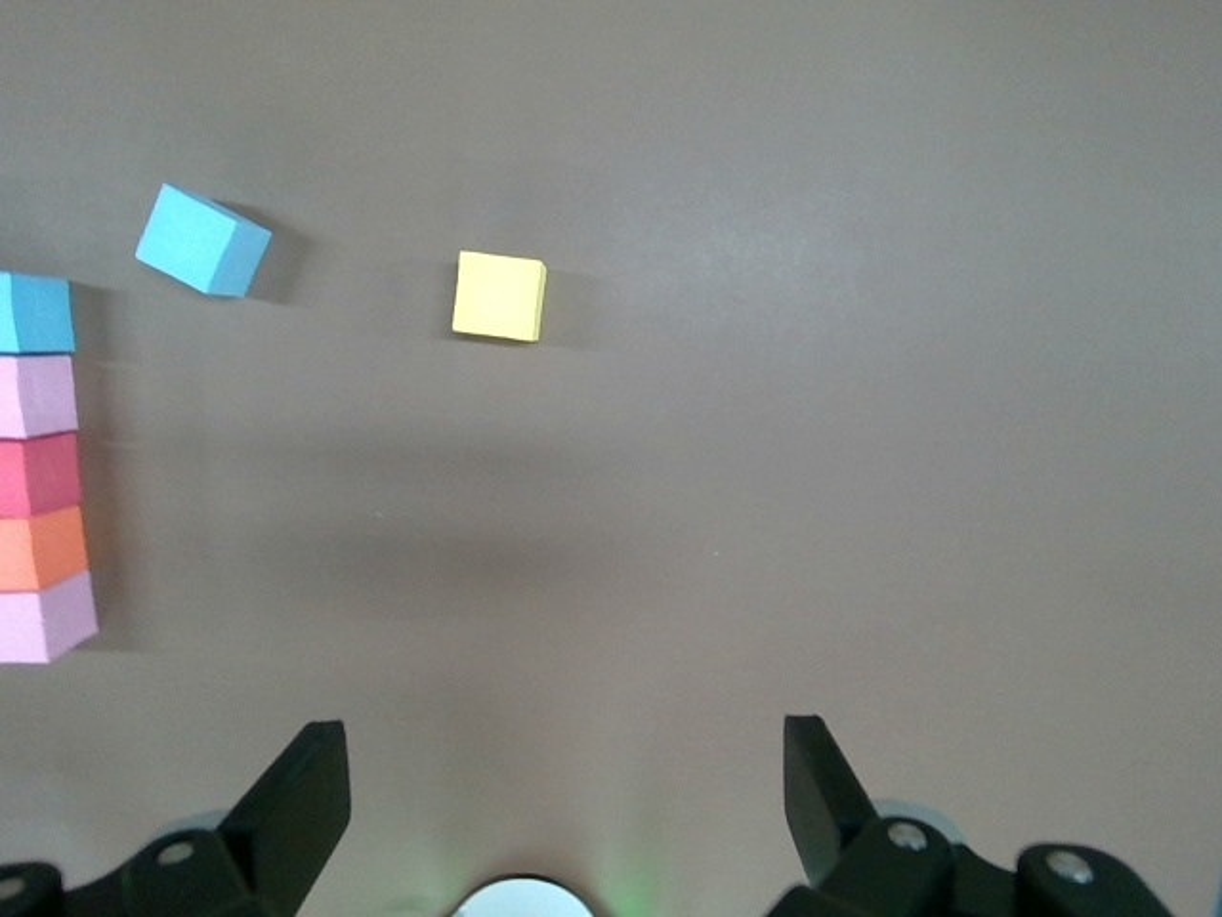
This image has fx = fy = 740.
How wide is the yellow block located at (499,304) from the gripper's point of view? (Unit: cm) -> 6.5 centimeters.
Determine the distance from the yellow block located at (499,304) to the blue block located at (201,243). (Unit: cm) -> 22.6 centimeters.
